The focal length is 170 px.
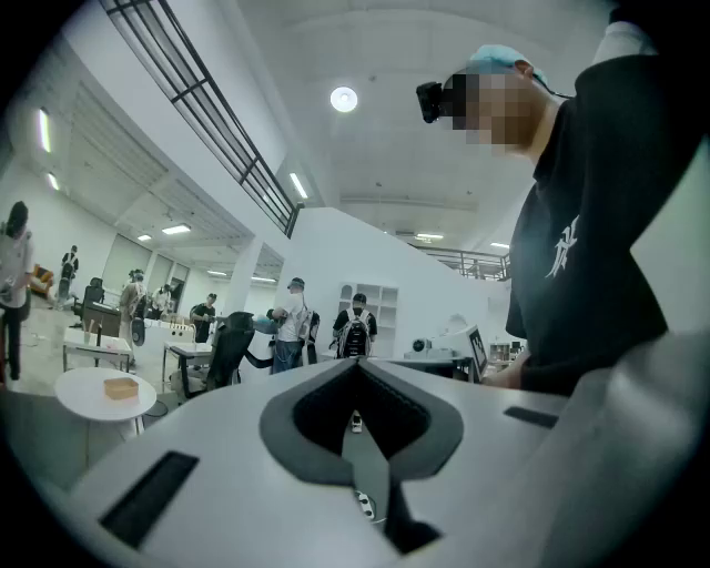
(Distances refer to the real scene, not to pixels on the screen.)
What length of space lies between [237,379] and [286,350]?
67.2 cm

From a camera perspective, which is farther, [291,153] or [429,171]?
[429,171]

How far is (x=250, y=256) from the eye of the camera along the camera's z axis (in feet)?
7.97

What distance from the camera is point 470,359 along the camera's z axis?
155 millimetres

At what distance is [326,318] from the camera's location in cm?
268.3

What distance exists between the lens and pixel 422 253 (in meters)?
2.90

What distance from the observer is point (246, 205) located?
214.8 cm

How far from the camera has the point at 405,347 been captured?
7.724 ft

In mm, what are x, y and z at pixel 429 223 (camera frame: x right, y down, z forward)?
(3025, -2335, 6171)

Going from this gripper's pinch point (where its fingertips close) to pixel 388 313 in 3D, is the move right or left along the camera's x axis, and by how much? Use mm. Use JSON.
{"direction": "right", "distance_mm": 531}

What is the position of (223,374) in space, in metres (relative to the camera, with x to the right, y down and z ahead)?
(-1.052, 0.749, 1.051)

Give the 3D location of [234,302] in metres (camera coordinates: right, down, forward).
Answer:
(-1.797, 0.308, 2.211)

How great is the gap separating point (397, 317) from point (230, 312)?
2549 mm

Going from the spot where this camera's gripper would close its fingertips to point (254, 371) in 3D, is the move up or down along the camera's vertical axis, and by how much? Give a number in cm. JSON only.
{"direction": "down", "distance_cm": 89.7}

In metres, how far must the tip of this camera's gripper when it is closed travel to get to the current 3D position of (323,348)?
2.65

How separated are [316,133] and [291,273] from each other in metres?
3.42

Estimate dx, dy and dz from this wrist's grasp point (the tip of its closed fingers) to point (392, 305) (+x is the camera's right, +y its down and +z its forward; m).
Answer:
(0.587, 0.318, 2.456)

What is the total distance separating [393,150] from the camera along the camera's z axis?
361.6cm

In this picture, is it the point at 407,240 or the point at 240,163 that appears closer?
the point at 240,163

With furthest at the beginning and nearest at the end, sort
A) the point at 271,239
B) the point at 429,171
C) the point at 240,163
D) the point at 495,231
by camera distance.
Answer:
the point at 495,231 > the point at 429,171 > the point at 271,239 > the point at 240,163

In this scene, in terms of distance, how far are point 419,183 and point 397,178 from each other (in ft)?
2.33

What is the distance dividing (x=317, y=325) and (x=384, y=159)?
14.823ft

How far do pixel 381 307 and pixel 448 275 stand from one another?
4.465 ft

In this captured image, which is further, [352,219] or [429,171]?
[429,171]

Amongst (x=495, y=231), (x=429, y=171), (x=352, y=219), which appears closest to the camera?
(x=352, y=219)

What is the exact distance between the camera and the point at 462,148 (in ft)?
9.94

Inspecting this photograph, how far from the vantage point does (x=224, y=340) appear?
40.50 inches
